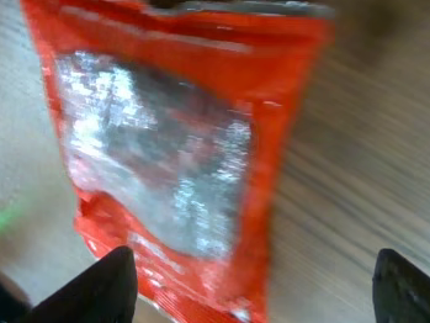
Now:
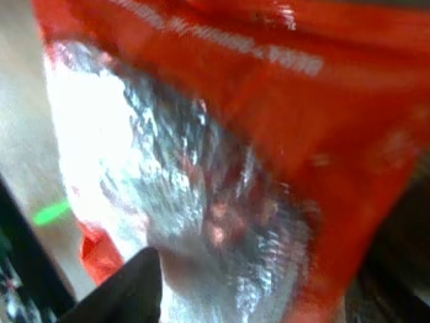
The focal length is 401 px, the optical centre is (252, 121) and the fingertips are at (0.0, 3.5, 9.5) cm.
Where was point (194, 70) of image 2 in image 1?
[172, 59]
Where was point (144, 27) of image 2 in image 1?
[132, 38]
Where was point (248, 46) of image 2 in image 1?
[205, 42]
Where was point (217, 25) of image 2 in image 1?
[183, 32]
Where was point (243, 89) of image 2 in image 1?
[206, 65]
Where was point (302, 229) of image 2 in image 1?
[249, 136]
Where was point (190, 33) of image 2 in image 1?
[165, 39]
